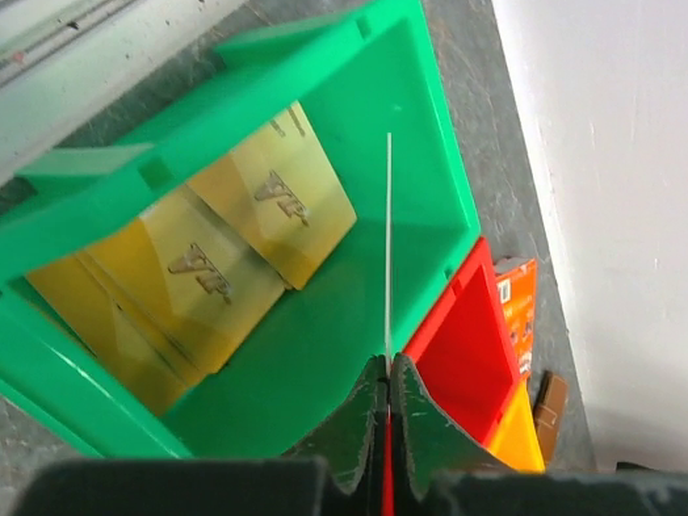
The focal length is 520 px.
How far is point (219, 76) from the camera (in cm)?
20.5
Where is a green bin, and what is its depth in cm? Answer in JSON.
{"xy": [361, 70], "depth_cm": 20.3}
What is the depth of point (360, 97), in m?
0.213
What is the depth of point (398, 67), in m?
0.197
